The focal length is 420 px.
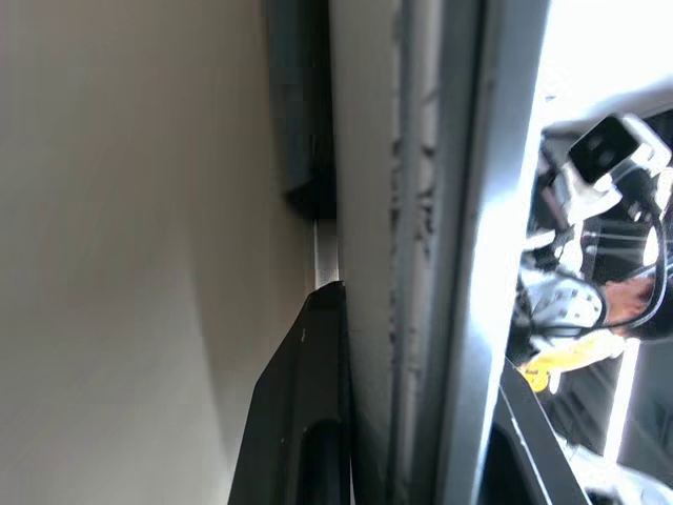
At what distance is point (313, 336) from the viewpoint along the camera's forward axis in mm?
70

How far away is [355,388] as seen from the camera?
2.47 inches

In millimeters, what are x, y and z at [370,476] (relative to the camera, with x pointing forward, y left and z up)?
(61, -5, -33)

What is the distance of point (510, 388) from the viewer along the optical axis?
2.64 inches

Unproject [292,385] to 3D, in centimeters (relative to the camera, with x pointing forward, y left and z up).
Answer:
(6.5, 0.7, -2.1)

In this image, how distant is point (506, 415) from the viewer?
63 mm

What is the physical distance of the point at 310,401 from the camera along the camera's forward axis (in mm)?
62

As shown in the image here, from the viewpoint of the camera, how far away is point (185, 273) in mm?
86

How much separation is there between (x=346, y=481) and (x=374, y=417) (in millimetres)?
11

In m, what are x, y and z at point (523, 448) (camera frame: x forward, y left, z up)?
(0.060, -0.027, -0.028)

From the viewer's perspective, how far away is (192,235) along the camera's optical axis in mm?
85

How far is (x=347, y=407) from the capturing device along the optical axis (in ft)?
0.202

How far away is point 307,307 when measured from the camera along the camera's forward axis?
0.077 m
